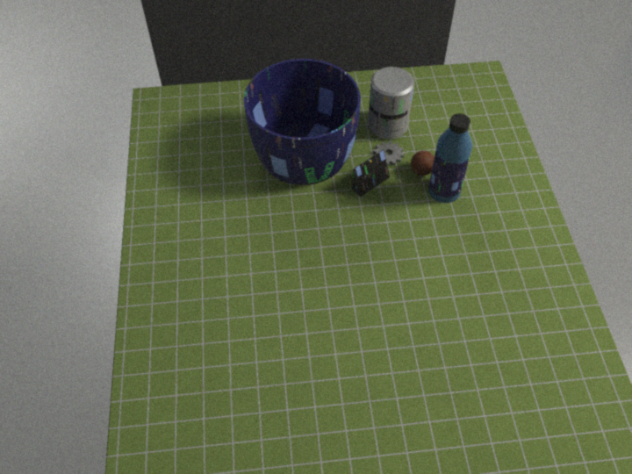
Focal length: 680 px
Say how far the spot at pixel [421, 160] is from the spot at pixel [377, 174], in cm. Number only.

7.8

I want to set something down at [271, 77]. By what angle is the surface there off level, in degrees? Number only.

89

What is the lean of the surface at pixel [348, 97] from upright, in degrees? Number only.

3

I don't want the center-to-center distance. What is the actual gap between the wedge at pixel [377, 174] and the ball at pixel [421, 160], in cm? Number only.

3.9

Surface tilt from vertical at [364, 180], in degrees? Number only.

23

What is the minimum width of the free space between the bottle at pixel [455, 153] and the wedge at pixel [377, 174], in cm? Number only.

6.8

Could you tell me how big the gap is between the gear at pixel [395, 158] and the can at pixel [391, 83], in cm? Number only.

0.7

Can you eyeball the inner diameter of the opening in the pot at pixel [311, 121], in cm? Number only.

18.2

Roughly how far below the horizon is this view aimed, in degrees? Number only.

54

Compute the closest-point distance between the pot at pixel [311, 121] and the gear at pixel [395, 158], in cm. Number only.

4.2

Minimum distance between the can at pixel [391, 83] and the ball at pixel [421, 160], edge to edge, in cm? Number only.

6.4

